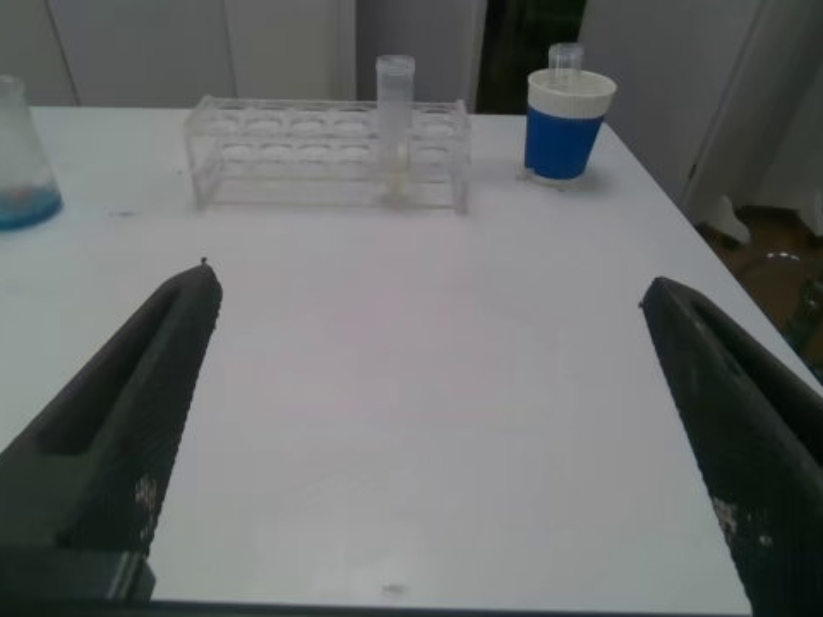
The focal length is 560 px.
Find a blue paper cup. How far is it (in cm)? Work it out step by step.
Location: (570, 101)
Edges: (567, 179), (573, 75)
Apparent size = √((573 − 567)² + (179 − 75)²) = 104 px
Real size ≈ 9.6 cm
Distance from the camera = focal length × real size ÷ apparent size = 560 × 9.6 ÷ 104 = 51.7 cm
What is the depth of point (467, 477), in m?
0.286
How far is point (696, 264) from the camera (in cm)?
43.8
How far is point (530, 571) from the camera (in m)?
0.249
